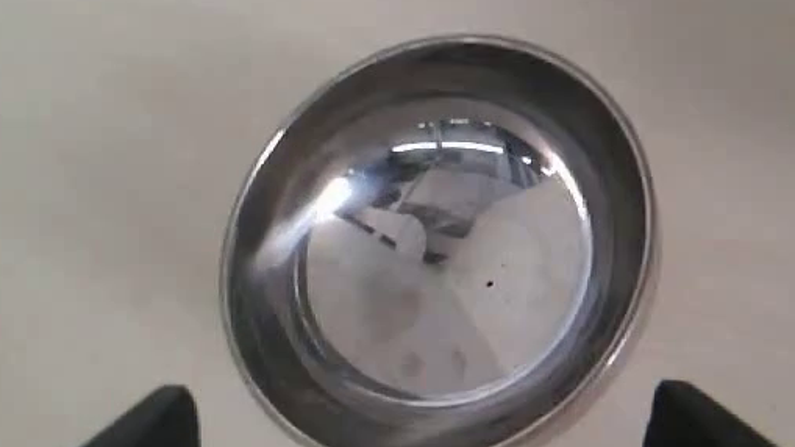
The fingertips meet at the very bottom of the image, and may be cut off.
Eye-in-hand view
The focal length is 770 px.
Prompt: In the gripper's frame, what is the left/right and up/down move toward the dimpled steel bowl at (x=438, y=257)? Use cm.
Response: Right: 0.8 cm, down: 4.1 cm

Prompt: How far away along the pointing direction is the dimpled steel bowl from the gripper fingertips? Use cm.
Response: 17.4 cm

